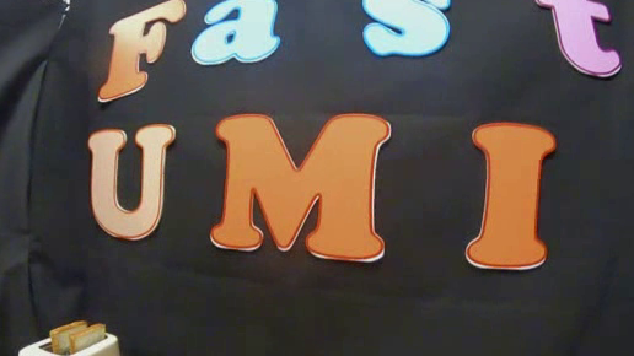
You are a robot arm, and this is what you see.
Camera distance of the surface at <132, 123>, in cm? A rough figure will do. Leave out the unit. 86
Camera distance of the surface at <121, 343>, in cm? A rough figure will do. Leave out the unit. 79
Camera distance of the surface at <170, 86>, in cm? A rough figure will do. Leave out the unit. 84
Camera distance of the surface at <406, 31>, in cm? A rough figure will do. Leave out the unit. 73
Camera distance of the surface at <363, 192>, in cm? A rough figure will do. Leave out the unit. 70
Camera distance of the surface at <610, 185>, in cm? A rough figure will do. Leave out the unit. 59
